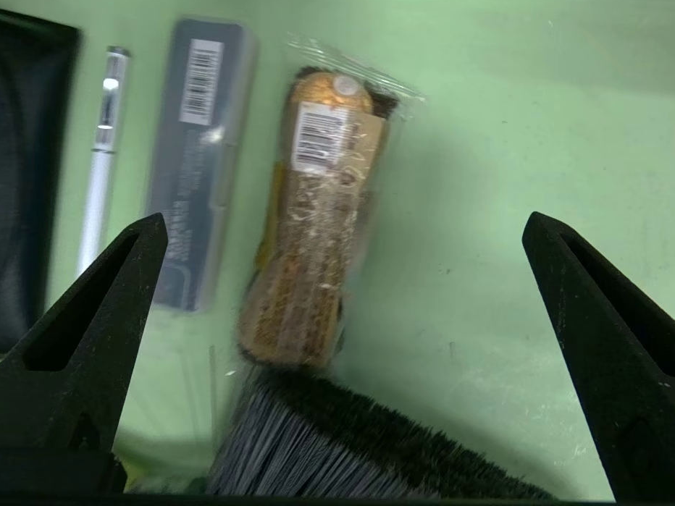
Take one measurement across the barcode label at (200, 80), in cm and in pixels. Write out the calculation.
Actual size ≈ 3.5 cm
Edge pixels: (194, 123), (207, 41)
Size in the image = √((207 - 194)² + (123 - 41)²) = 83 px
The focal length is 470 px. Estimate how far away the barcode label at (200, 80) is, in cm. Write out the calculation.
Depth = focal length × actual size / size in the image = 470 × 3.5 / 83 = 19.8 cm
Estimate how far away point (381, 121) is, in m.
0.173
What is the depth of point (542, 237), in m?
0.117
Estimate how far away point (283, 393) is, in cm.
17.6
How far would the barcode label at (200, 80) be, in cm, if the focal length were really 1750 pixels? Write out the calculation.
Depth = focal length × actual size / size in the image = 1750 × 3.5 / 83 = 73.8 cm
